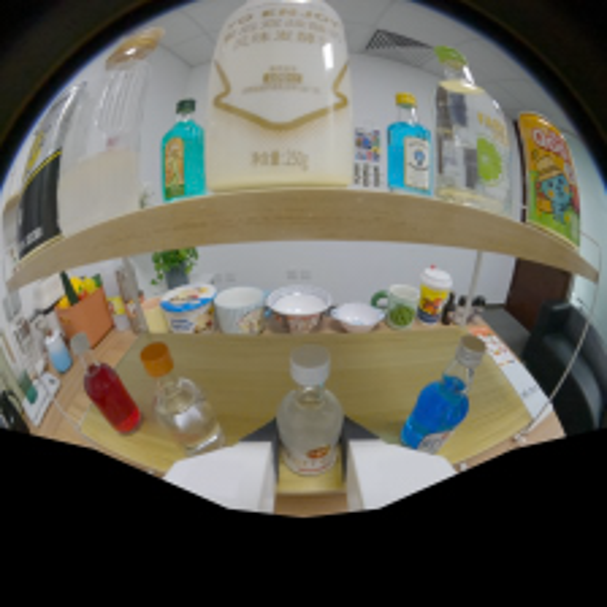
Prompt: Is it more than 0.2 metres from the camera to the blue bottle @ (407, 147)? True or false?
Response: false

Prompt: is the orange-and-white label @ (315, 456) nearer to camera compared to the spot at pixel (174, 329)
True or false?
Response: true

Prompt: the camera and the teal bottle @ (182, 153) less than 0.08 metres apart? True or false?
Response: false

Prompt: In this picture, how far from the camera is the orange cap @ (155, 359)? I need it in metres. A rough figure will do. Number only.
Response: 0.10

